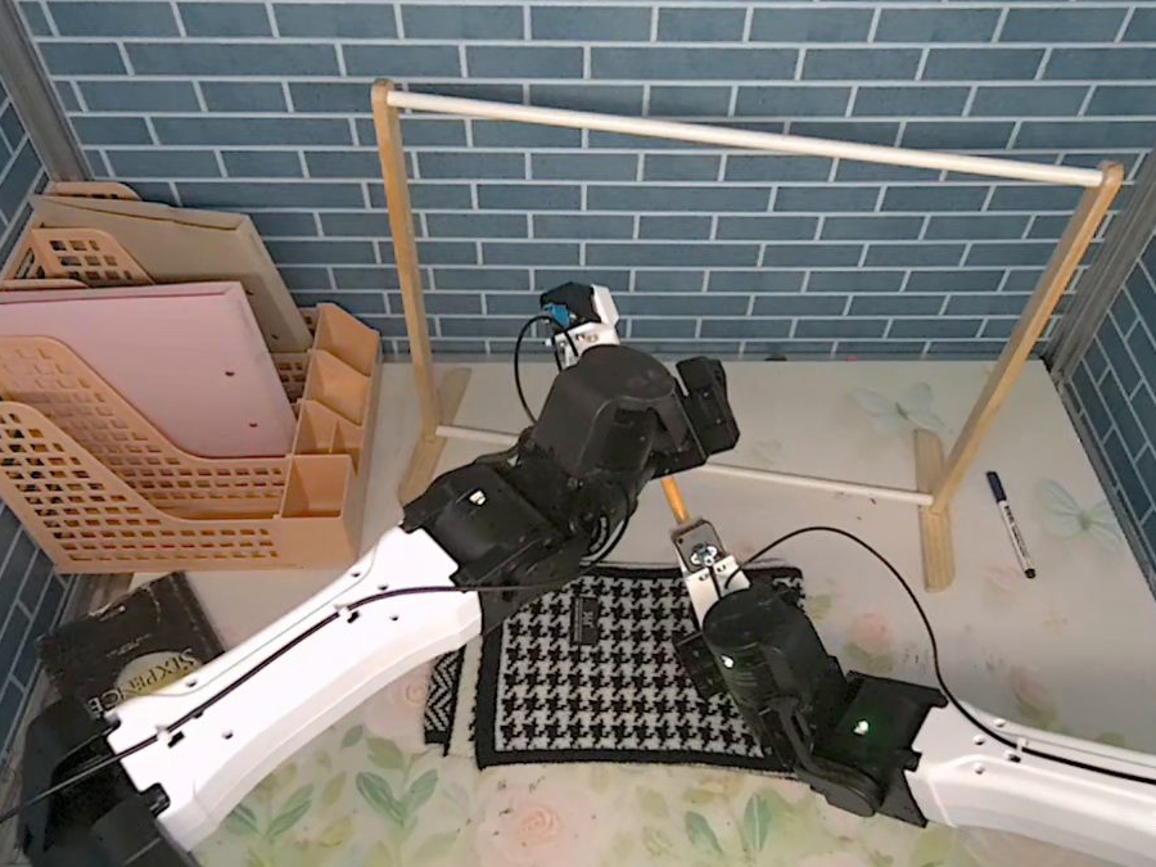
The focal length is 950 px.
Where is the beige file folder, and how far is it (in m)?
(180, 245), 0.966 m
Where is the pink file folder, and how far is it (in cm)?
(186, 369), 92.9 cm
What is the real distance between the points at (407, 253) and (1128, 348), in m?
0.861
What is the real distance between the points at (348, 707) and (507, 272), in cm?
76.0
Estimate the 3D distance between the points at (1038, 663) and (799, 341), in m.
0.495
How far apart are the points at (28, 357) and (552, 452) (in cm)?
62.5
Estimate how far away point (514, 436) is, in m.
1.146
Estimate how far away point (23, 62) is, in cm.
93.1
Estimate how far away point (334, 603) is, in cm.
48.2
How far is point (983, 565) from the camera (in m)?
1.041
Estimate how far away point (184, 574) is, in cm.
101.8
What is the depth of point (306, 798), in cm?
87.9
